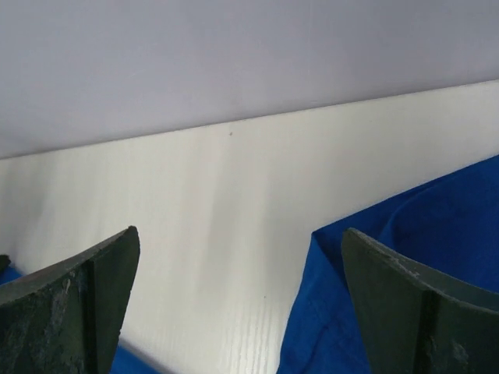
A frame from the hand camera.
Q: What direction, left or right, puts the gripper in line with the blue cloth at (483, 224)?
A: Right
